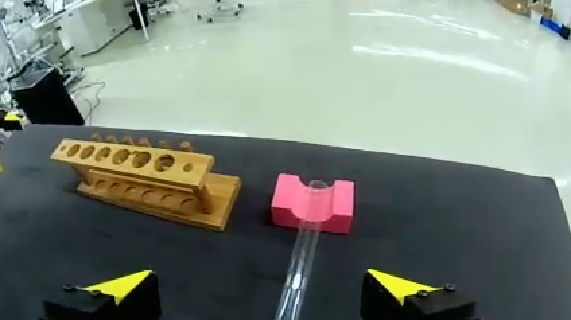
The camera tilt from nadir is 43°.
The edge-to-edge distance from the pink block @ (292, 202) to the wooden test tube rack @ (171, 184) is 2 inches.
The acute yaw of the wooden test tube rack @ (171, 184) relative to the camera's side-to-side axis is 11°.
